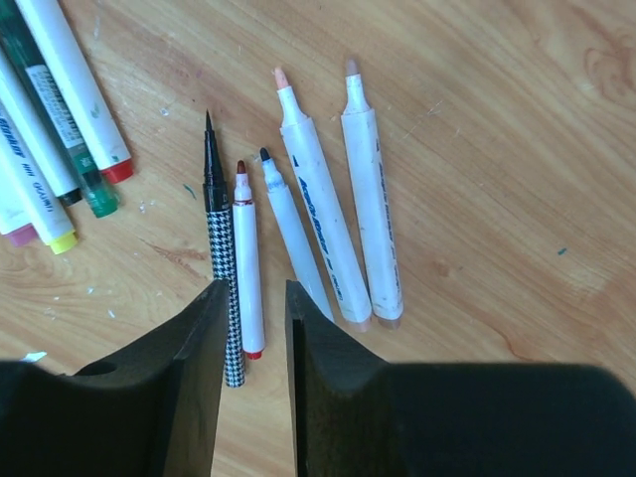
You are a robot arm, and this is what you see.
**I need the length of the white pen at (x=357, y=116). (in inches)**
4.4

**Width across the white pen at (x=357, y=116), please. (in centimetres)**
1.2

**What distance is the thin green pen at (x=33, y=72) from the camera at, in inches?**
5.9

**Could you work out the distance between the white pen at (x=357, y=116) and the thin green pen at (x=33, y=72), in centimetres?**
11.7

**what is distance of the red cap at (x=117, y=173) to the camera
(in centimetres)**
16.4

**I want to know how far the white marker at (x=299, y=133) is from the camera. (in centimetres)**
15.8

